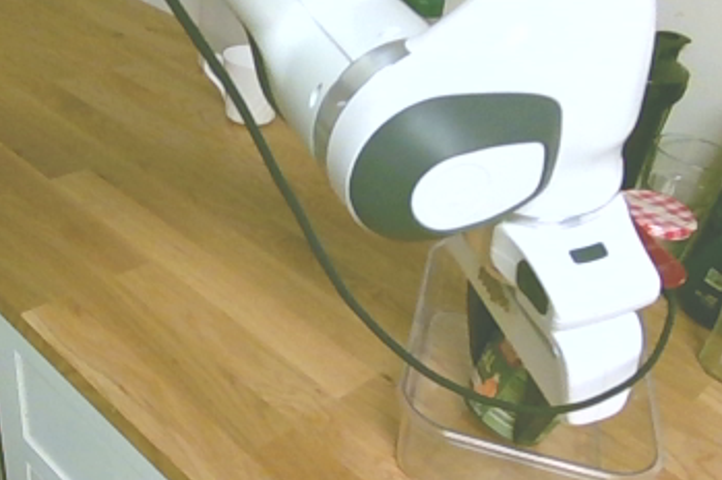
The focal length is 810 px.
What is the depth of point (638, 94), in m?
0.41
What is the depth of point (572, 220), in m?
0.45
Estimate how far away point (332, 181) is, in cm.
42.2
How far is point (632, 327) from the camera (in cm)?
45.4
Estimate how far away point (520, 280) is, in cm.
46.7
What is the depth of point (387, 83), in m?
0.39
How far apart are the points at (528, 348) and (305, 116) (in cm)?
21.3
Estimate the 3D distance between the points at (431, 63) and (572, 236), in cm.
14.1
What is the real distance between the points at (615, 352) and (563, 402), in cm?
4.7
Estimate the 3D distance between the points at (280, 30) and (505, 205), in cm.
15.8
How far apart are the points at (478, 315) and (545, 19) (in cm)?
28.3
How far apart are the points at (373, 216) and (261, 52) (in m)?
0.13
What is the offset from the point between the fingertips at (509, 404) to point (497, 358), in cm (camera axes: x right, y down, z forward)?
-0.6, -3.5, 1.1
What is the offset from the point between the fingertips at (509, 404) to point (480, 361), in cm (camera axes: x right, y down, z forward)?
-2.0, -3.3, 0.9
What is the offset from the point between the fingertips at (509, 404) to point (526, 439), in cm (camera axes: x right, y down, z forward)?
0.0, 2.1, -3.8
